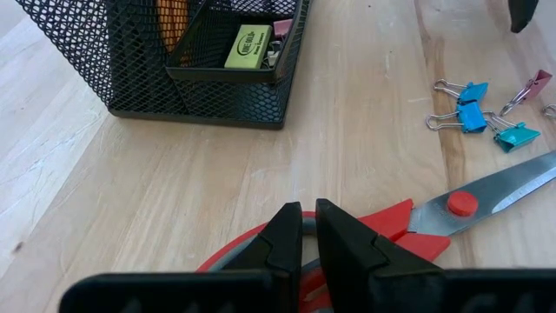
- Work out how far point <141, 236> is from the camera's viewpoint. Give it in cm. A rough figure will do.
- 13 cm
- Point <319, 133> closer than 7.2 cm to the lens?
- no
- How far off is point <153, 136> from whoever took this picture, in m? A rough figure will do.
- 0.16 m
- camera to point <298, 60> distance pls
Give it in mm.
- 184 mm
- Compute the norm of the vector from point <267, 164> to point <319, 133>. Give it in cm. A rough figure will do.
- 3 cm
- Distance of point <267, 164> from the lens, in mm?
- 143 mm
